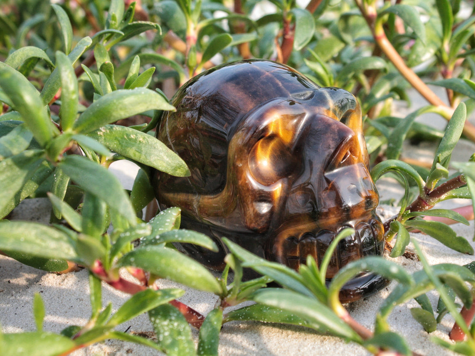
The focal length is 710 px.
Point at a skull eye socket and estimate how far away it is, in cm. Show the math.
Location: (270, 160)
Endpoints: (266, 185), (275, 136)
Size in the image = sqrt((275 - 266)^2 + (185 - 136)^2) = 50 px
Actual size: about 1.3 cm
Depth = focal length * actual size / size in the image = 710 * 1.3 / 50 = 18.5 cm
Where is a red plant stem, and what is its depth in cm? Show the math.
Location: (136, 288)
Endpoints: (91, 268), (203, 320)
Size in the image = sqrt((203 - 91)^2 + (320 - 268)^2) = 123 px
Actual size: about 2.8 cm
Depth = focal length * actual size / size in the image = 710 * 2.8 / 123 = 16.2 cm
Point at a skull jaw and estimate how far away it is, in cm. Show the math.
Location: (258, 248)
Endpoints: (181, 226), (387, 285)
Size in the image = sqrt((387 - 181)^2 + (285 - 226)^2) = 214 px
Actual size: about 5.6 cm
Depth = focal length * actual size / size in the image = 710 * 5.6 / 214 = 18.6 cm
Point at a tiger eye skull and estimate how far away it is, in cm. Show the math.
Location: (271, 169)
Endpoints: (179, 91), (385, 280)
Size in the image = sqrt((385 - 179)^2 + (280 - 91)^2) = 280 px
Actual size: about 7.3 cm
Depth = focal length * actual size / size in the image = 710 * 7.3 / 280 = 18.5 cm
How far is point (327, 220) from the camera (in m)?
0.181
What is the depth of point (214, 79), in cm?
18.9
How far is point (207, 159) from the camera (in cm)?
18.5
